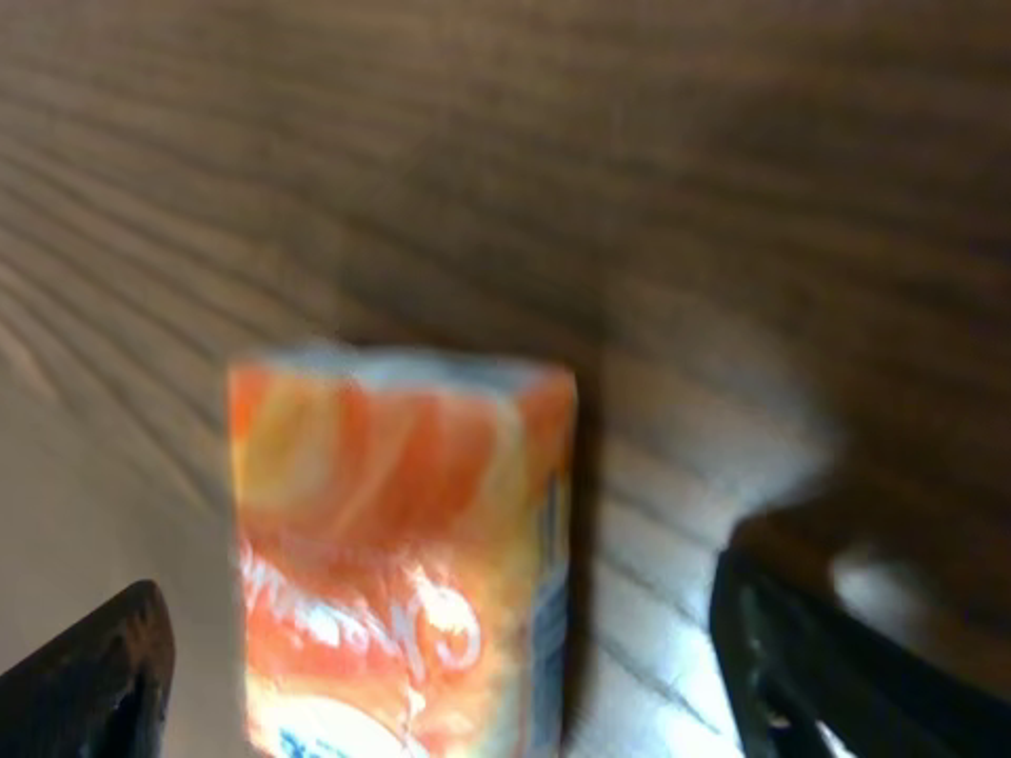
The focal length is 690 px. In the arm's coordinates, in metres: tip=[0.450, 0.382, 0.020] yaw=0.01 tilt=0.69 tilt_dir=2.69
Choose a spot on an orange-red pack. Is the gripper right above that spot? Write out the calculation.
Orange-red pack: at (403, 443)
Going straight down, the gripper lands at: (422, 627)
Error right in the image ≈ -0.002 m
Error up in the image ≈ 0.026 m
Image right, in the arm's axes = (cos(yaw), sin(yaw)) = (cos(0.01), sin(0.01)) = (1.000, 0.010)
Image up, in the arm's axes = (-sin(yaw), cos(yaw)) = (-0.010, 1.000)
Move = error right × image right + error up × image up = -0.002 × (1.000, 0.010) + 0.026 × (-0.010, 1.000) = (-0.002, 0.026) m
Goal = tip + move = (0.450, 0.382) + (-0.002, 0.026) = (0.448, 0.408) m
Length of the move = √((-0.002)² + 0.026²) = 0.026 m
Lined up (within 0.02 m)? 0.026 ≥ 0.02, so no
